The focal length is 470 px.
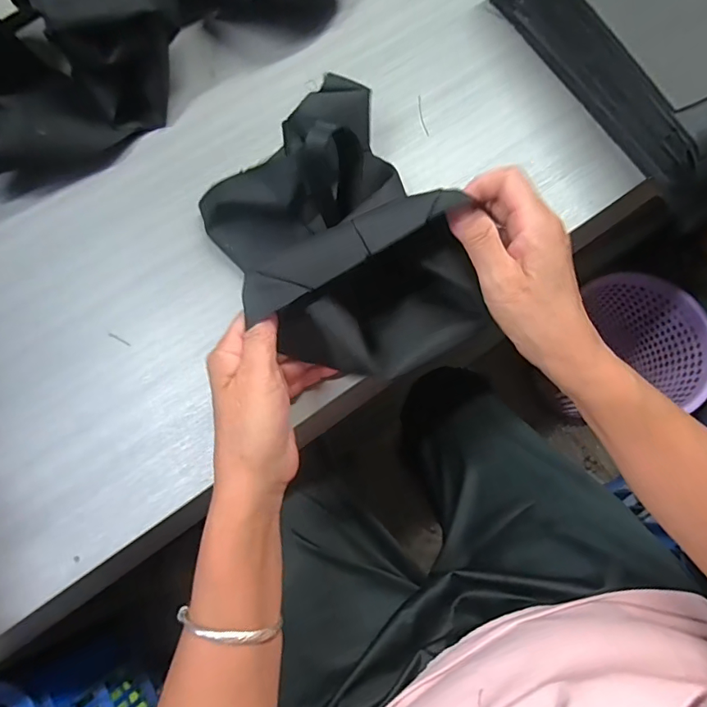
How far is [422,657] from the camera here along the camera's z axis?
0.398 meters

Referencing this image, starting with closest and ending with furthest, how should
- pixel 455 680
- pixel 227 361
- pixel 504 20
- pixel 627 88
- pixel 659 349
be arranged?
1. pixel 227 361
2. pixel 455 680
3. pixel 627 88
4. pixel 504 20
5. pixel 659 349

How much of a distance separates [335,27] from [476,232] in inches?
12.13

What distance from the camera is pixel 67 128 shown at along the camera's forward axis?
0.394m

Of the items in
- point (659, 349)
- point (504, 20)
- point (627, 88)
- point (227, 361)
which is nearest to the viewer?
point (227, 361)

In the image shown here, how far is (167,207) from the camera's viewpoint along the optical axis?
0.410 m

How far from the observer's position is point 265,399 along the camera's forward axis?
28.5 centimetres

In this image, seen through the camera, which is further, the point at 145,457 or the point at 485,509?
the point at 485,509

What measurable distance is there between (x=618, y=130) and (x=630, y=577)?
386 millimetres

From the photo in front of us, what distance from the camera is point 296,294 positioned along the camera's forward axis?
0.299m

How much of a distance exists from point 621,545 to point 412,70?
0.480m

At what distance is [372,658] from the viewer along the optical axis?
0.392 meters

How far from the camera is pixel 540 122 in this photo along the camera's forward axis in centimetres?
42.7

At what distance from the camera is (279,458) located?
0.294 metres

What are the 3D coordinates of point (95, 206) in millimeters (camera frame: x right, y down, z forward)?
(-226, -129, 414)

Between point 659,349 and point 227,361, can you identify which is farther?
point 659,349

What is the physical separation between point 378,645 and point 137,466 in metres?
0.248

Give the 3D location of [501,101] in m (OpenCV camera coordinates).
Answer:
(0.136, -0.232, 0.434)

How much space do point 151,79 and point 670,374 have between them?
3.153ft

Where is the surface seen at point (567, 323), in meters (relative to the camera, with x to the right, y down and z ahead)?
(0.129, -0.018, 0.285)

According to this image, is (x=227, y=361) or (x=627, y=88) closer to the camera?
(x=227, y=361)

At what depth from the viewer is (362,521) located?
48.4 centimetres

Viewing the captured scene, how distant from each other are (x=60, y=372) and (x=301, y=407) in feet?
0.638
